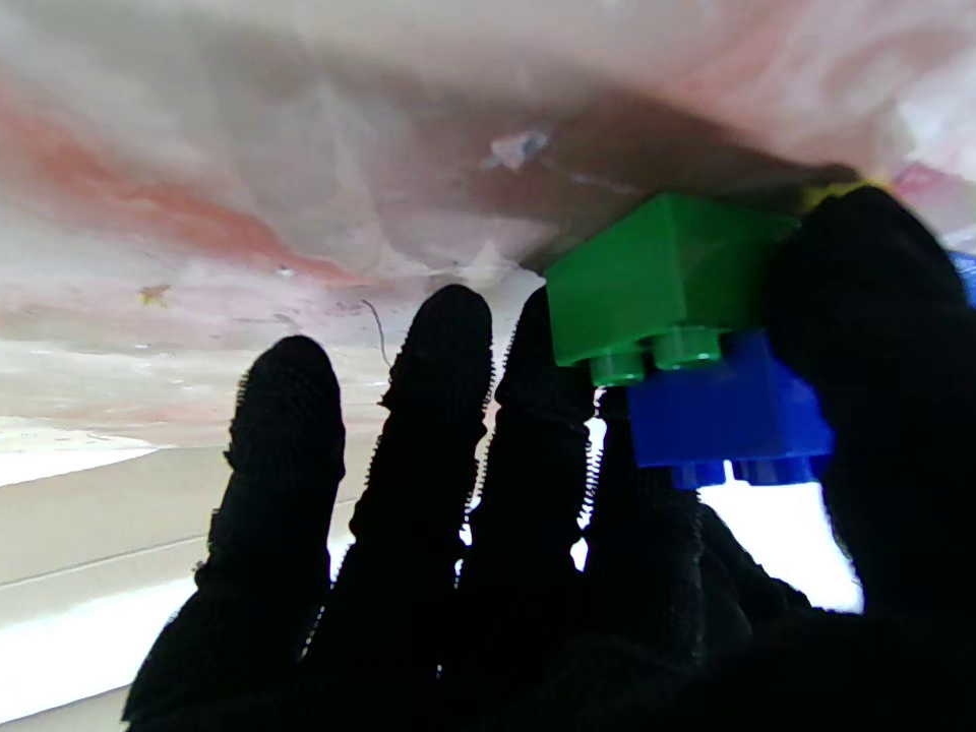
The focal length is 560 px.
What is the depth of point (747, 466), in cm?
8.8
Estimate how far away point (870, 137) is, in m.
0.071
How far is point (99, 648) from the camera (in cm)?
33.4
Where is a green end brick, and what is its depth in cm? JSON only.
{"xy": [652, 288], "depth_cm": 8.0}
